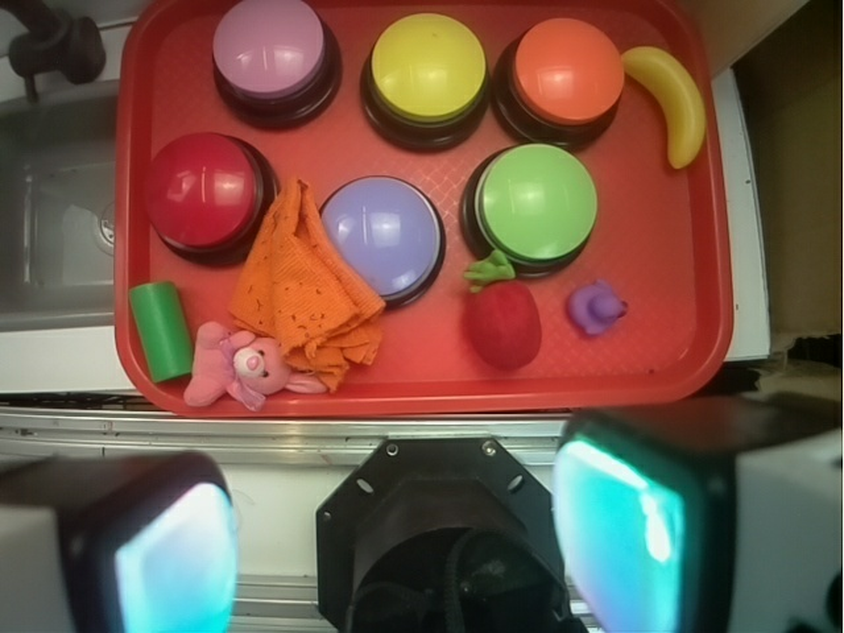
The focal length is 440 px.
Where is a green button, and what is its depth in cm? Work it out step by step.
Location: (534, 202)
Edge pixels: (486, 164), (584, 243)
Size in pixels = sqrt((584 - 486)^2 + (243 - 164)^2) = 126 px
Real size ≈ 7.6 cm
Distance from the camera = focal length * real size / size in pixels = 440 * 7.6 / 126 = 26.5 cm
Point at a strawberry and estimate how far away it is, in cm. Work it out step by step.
Location: (504, 321)
Edge pixels: (474, 263), (524, 364)
Size in pixels = sqrt((524 - 474)^2 + (364 - 263)^2) = 113 px
Real size ≈ 6.8 cm
Distance from the camera = focal length * real size / size in pixels = 440 * 6.8 / 113 = 26.5 cm
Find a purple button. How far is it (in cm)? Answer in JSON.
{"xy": [269, 46], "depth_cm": 26.2}
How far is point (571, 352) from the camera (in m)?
0.292
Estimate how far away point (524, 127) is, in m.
0.281
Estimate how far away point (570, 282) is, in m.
0.292
